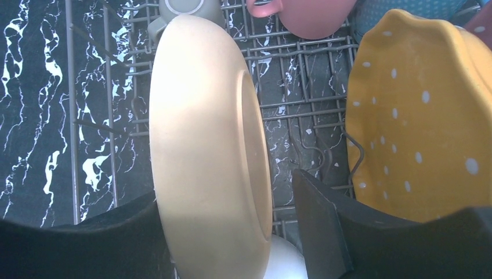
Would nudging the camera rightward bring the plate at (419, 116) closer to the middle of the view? Yes.
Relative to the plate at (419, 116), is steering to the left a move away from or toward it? Away from.
